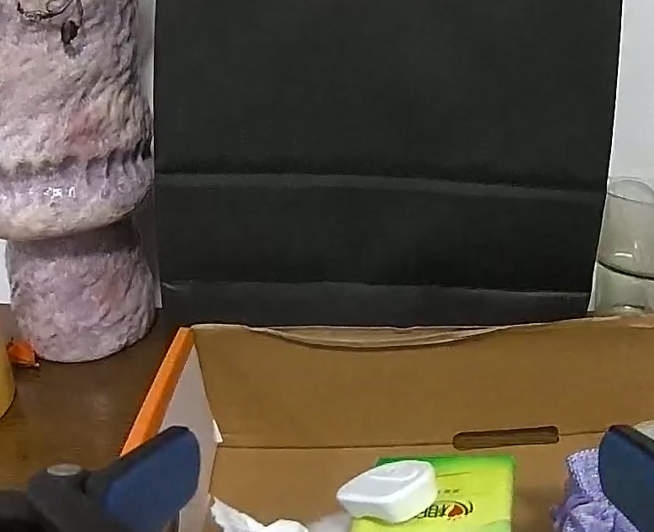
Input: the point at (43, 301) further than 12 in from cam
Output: yes
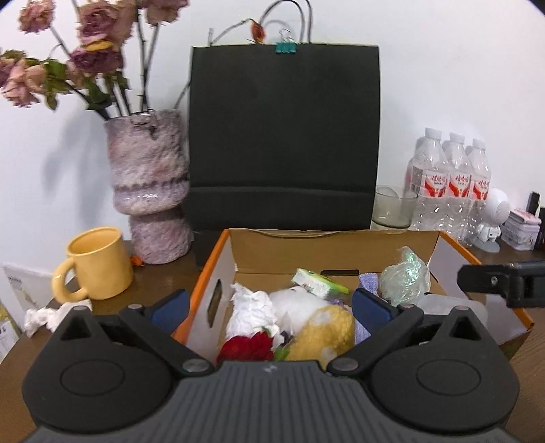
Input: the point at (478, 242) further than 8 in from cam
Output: yes
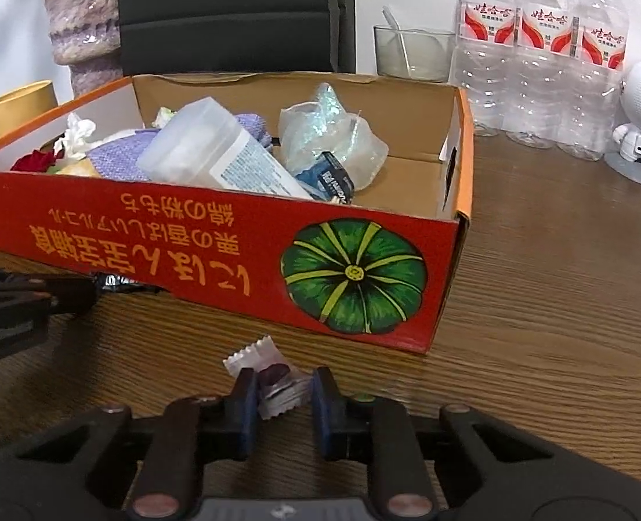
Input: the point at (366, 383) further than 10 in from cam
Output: no
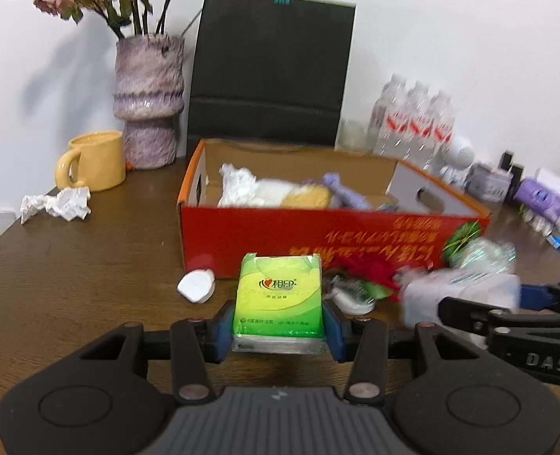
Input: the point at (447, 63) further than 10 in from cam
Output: yes
